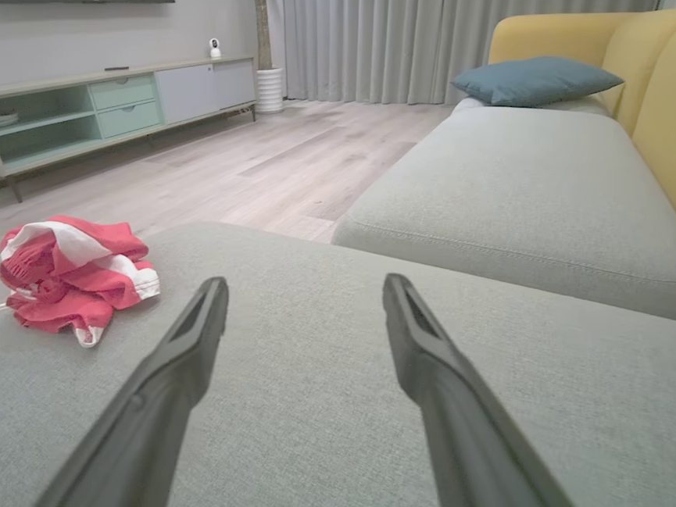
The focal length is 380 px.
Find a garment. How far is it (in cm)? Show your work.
Location: (78, 275)
Edge pixels: (7, 300), (147, 261)
Size in the image = √((147 − 7)² + (300 − 261)²) = 145 px
Physical size ≈ 16.8 cm
Depth = focal length × physical size / size in the image = 380 × 16.8 / 145 = 44.0 cm
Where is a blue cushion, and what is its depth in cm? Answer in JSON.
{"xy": [544, 80], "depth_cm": 140.2}
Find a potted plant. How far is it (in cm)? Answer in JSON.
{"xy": [270, 74], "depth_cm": 333.5}
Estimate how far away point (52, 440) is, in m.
0.295
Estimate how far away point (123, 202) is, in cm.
177.5
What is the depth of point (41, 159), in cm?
188.1
